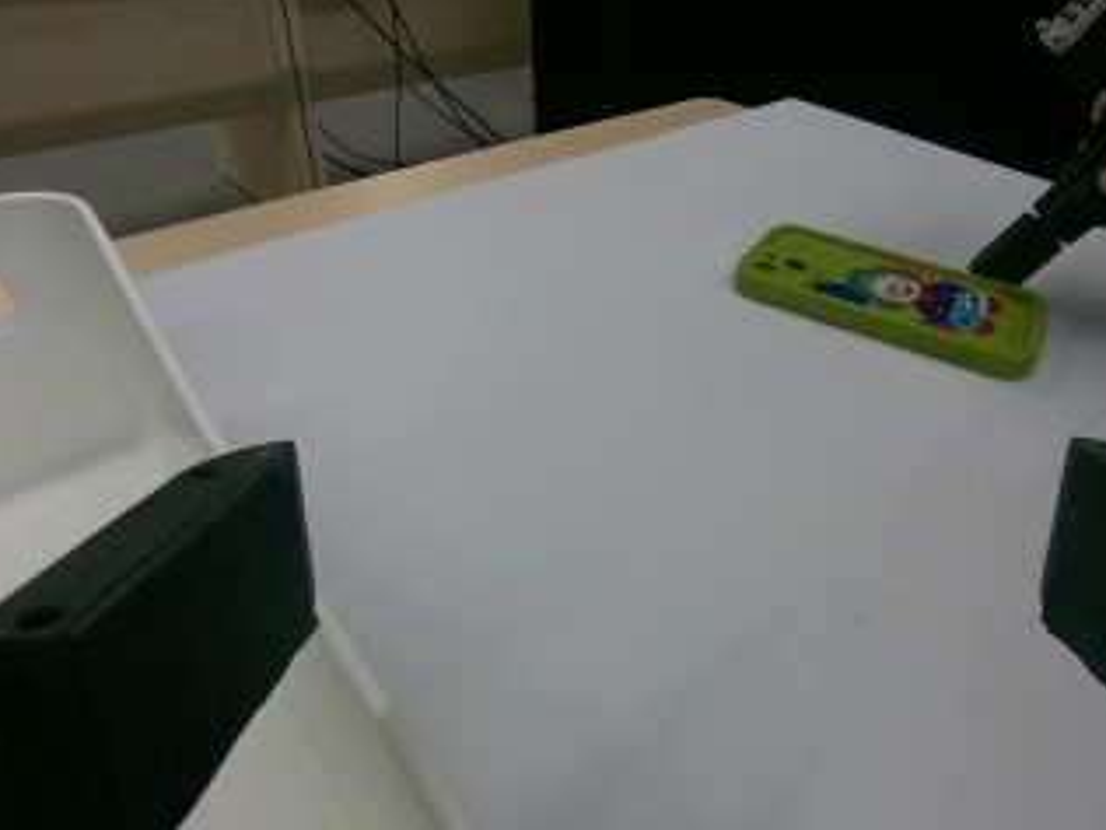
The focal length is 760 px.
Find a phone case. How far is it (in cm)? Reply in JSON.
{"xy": [911, 302], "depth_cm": 38.5}
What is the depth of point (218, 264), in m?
0.40
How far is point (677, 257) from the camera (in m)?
0.43
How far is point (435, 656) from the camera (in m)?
0.22
